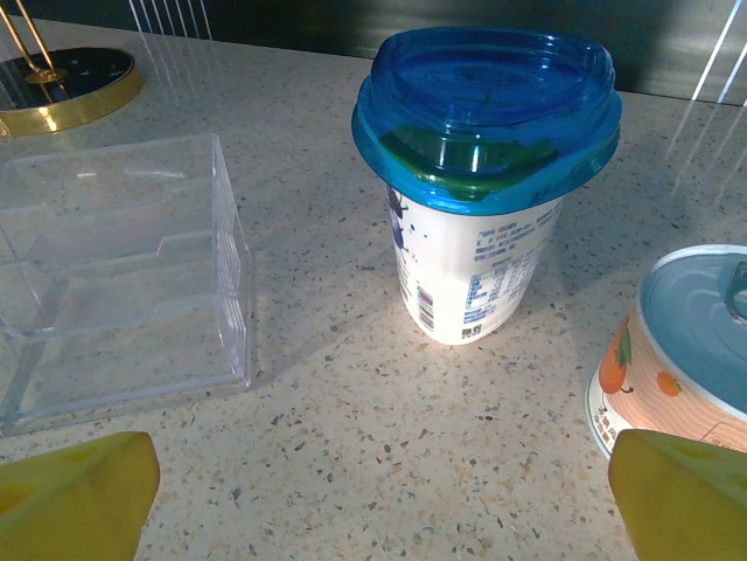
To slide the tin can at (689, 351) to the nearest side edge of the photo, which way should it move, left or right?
right
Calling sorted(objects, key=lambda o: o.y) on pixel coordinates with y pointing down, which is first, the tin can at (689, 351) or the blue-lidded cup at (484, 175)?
the blue-lidded cup
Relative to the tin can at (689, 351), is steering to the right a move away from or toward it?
toward
